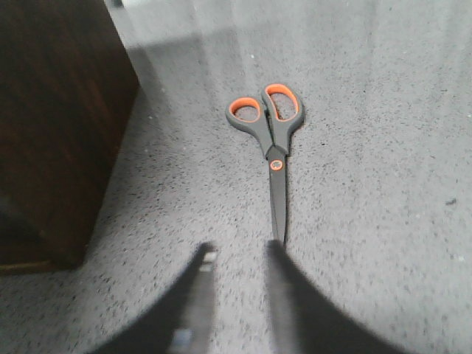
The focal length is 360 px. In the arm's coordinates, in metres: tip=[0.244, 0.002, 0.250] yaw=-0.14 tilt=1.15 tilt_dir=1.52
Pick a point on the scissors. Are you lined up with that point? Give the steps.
Scissors: pixel (272, 141)
Where the gripper would land if lowered straight down: below the picture
Gap right in the picture ≈ 0.009 m
Gap up in the picture ≈ 0.200 m
Picture right, in the arm's axes = (cos(yaw), sin(yaw)) = (cos(-0.14), sin(-0.14)) = (0.990, -0.140)
Picture up, in the arm's axes = (-sin(yaw), cos(yaw)) = (0.140, 0.990)
Move = gap right · picture right + gap up · picture up = 0.009 · (0.990, -0.140) + 0.200 · (0.140, 0.990) = (0.037, 0.197) m
New position = tip + move = (0.244, 0.002) + (0.037, 0.197) = (0.281, 0.199) m
Length of the move = √(0.037² + 0.197²) = 0.200 m
Lined up (within 0.02 m)? 0.200 ≥ 0.02, so no
